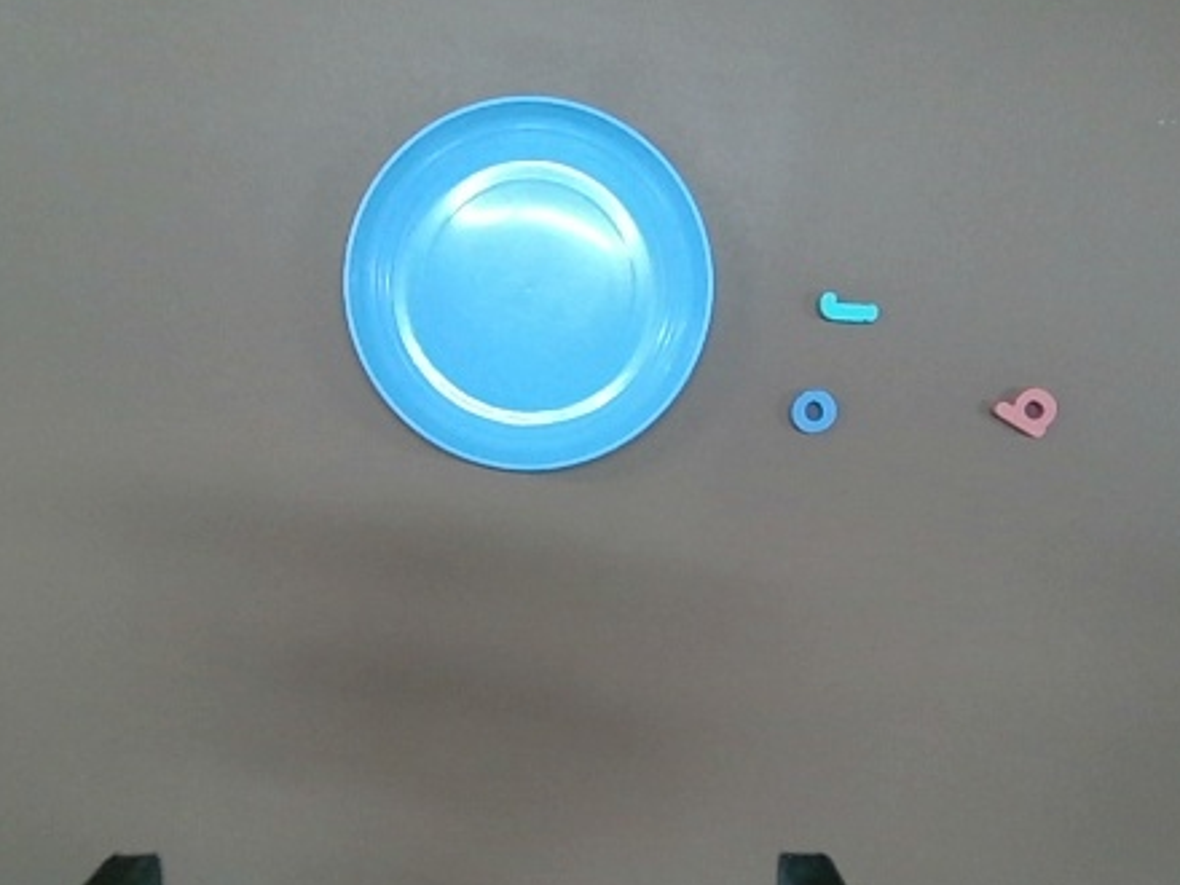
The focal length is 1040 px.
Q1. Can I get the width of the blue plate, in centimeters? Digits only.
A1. 19.6

